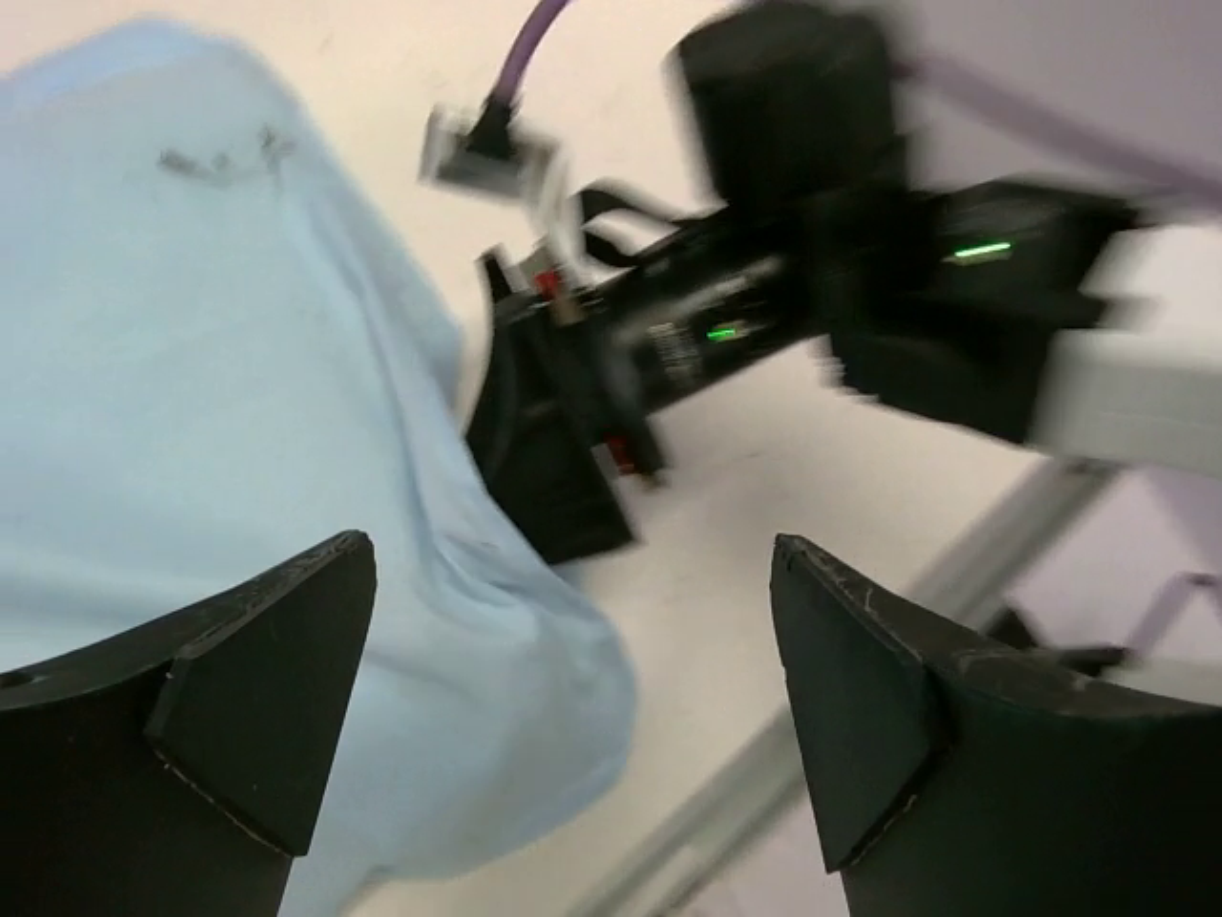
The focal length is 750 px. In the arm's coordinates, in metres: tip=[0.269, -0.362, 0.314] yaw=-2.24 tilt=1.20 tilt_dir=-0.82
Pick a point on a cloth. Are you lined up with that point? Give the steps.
Cloth: at (231, 352)
Spot straight below the gripper: (411, 629)
Offset right in the image ≈ -0.107 m
Offset up in the image ≈ 0.135 m
Image right, in the arm's axes = (cos(yaw), sin(yaw)) = (cos(-2.24), sin(-2.24)) = (-0.620, -0.784)
Image up, in the arm's axes = (-sin(yaw), cos(yaw)) = (0.784, -0.620)
Move = offset right * image right + offset up * image up = -0.107 * (-0.620, -0.784) + 0.135 * (0.784, -0.620) = (0.172, 0.000) m
Target = tip + move = (0.269, -0.362) + (0.172, 0.000) = (0.441, -0.362) m
Distance to move = sqrt(0.172^2 + 0.000^2) = 0.172 m
Lined up (within 0.02 m)? 0.172 >= 0.02, so no
